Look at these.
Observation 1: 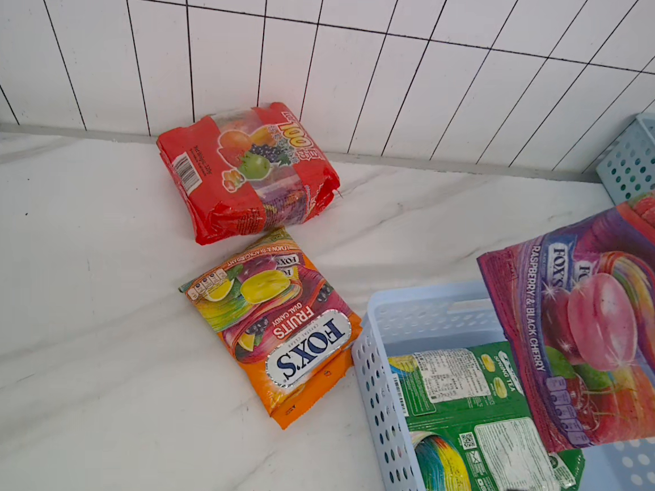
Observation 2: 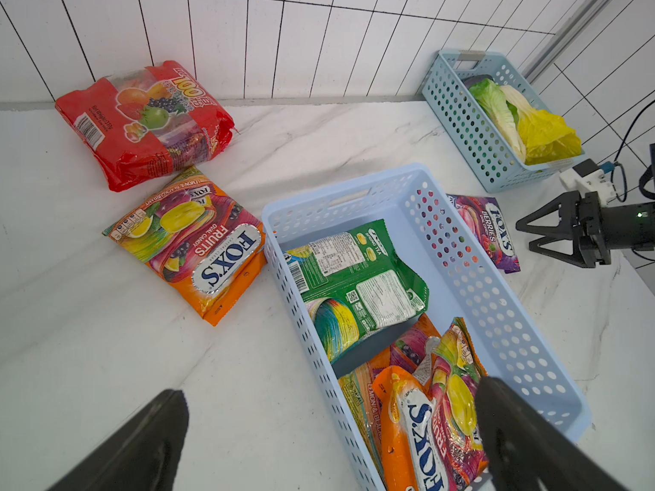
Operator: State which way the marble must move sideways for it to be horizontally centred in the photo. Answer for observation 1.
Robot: Right
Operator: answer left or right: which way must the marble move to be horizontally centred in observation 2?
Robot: Right
